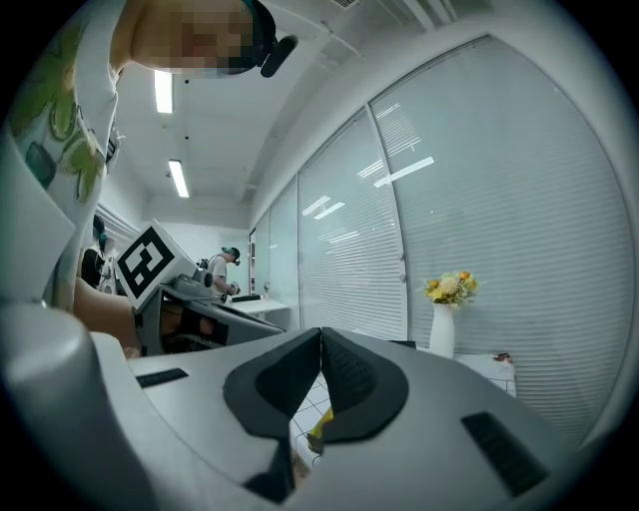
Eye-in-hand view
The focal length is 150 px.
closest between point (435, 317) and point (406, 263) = point (435, 317)
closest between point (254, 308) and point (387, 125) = point (387, 125)
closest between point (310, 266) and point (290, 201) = point (310, 266)
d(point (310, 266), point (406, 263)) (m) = 0.90
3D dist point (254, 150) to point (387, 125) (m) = 2.61
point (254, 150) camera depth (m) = 2.40
